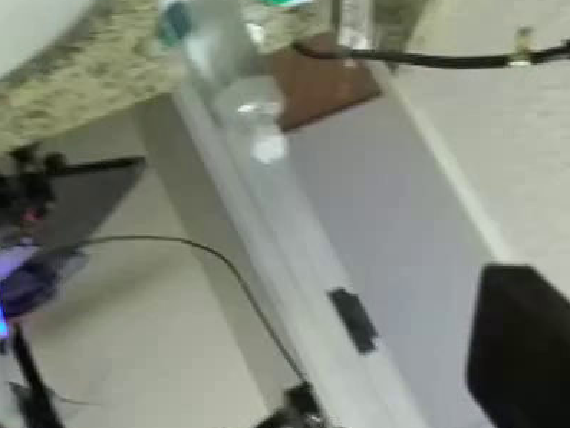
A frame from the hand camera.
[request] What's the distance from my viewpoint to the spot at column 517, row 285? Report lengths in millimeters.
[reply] 164 mm
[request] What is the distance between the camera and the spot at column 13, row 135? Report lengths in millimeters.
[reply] 986 mm
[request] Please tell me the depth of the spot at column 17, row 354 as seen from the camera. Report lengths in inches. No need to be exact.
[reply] 79 in
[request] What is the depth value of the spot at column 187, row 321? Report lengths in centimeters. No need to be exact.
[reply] 218 cm
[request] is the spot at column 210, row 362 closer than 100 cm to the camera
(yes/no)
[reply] No
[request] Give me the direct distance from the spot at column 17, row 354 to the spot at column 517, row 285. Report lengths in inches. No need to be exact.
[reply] 77 in
